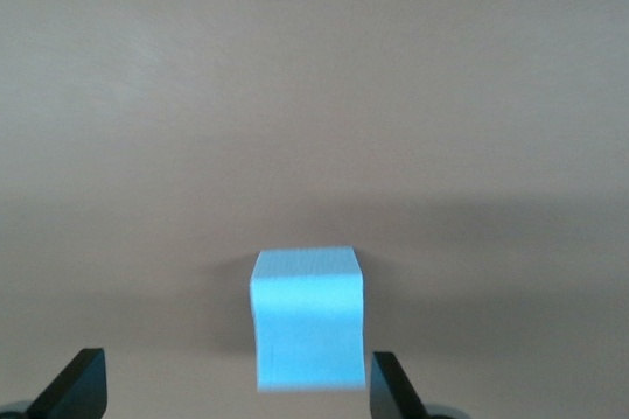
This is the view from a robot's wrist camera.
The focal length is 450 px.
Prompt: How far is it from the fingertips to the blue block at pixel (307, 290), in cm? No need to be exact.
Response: 7

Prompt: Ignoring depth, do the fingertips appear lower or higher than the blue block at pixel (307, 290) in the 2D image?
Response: lower

